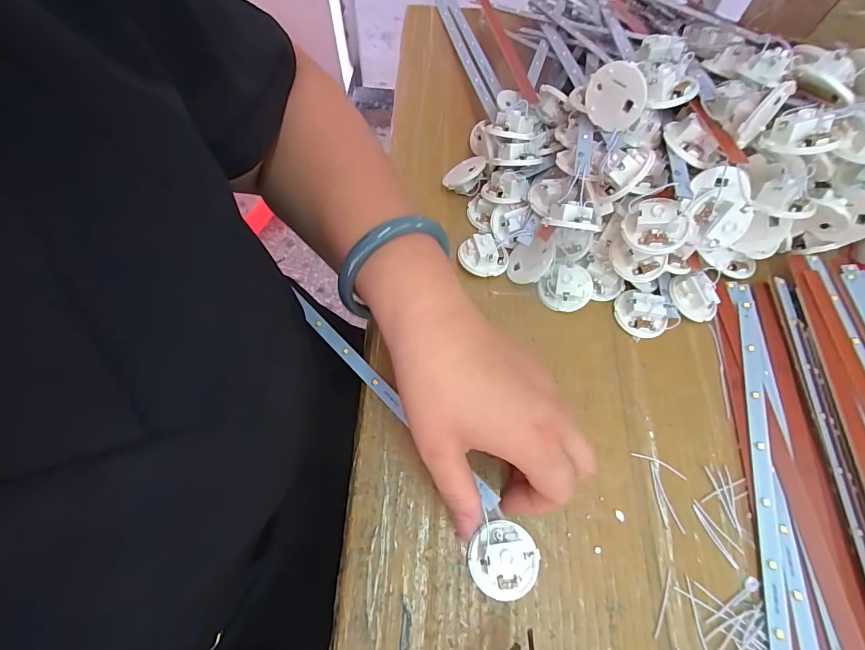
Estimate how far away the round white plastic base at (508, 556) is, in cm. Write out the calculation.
Edges: (504, 519), (504, 602)
Actual size: about 4.6 cm
Size in pixels = 602 - 519 = 83 px
Focal length: about 420 px
Depth = focal length * actual size / size in pixels = 420 * 4.6 / 83 = 23.3 cm
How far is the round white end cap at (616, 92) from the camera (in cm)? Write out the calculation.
Edges: (614, 61), (614, 132)
Actual size: about 4.5 cm
Size in pixels = 132 - 61 = 71 px
Depth = focal length * actual size / size in pixels = 420 * 4.5 / 71 = 26.6 cm
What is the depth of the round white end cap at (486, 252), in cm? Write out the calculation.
Edges: (457, 255), (508, 255)
Actual size: about 3.9 cm
Size in pixels = 508 - 457 = 51 px
Depth = focal length * actual size / size in pixels = 420 * 3.9 / 51 = 32.1 cm
